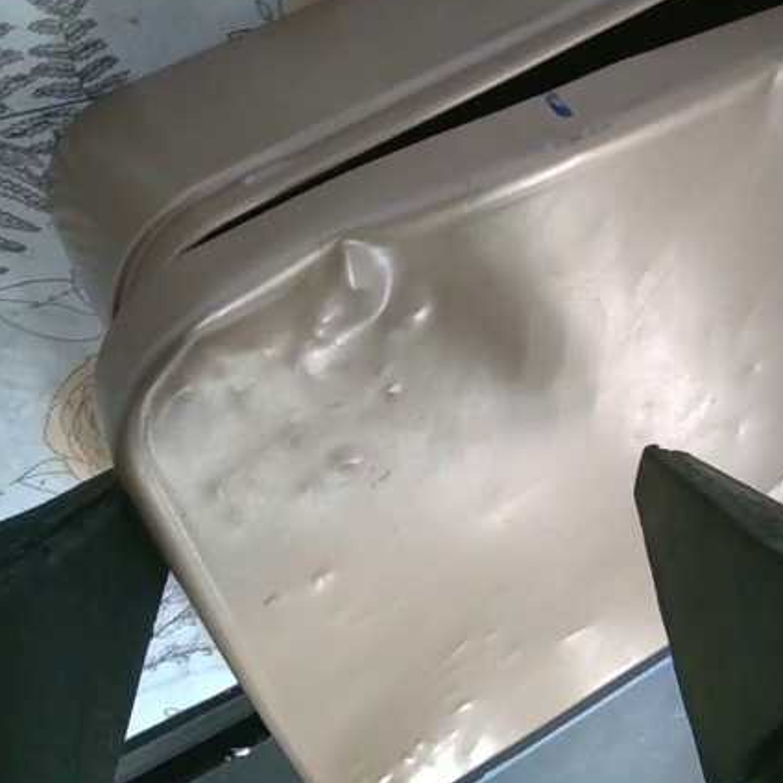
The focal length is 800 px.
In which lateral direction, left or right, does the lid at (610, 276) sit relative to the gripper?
Right.
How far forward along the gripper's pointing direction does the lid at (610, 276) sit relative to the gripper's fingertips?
Around 0.6 in.
